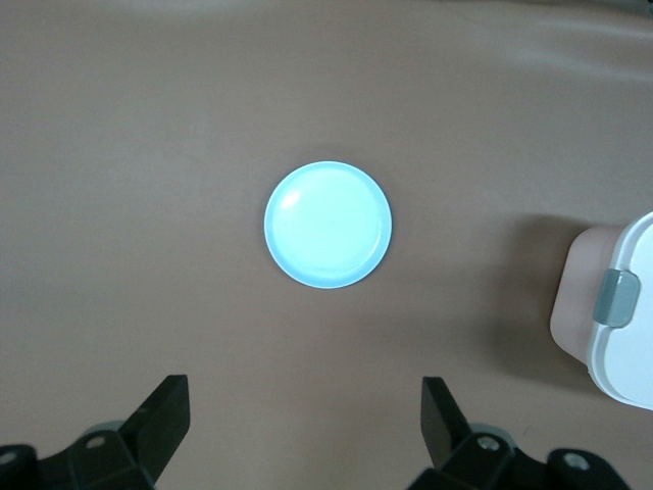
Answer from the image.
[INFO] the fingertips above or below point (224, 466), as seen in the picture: above
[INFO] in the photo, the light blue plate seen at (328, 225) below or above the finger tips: above
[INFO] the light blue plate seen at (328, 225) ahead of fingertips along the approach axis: 17in
